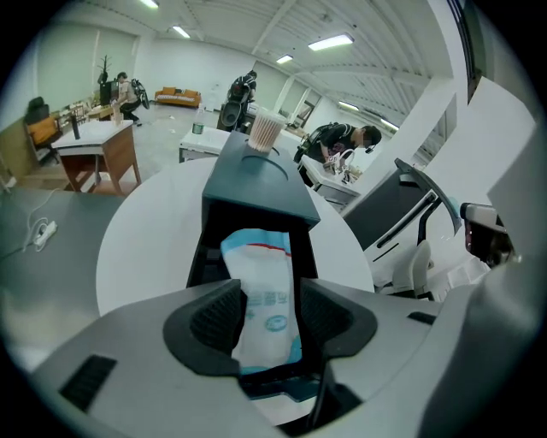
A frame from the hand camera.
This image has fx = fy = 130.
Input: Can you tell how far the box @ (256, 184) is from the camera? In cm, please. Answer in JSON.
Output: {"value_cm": 18.6}
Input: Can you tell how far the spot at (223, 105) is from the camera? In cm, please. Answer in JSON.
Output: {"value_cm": 215.3}
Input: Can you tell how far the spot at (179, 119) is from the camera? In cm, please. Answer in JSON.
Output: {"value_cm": 281.3}
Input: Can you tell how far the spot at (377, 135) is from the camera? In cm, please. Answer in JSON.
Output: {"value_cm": 99.3}
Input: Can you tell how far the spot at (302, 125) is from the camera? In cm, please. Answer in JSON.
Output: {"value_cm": 579.1}
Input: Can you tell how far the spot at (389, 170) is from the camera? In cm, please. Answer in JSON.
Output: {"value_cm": 115.2}
